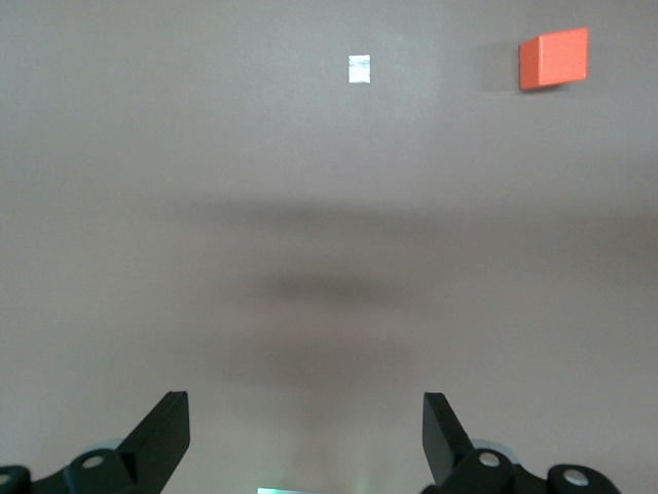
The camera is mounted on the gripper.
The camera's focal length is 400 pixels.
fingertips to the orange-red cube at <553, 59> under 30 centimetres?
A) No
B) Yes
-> A
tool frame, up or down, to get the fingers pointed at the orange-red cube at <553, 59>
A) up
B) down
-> A
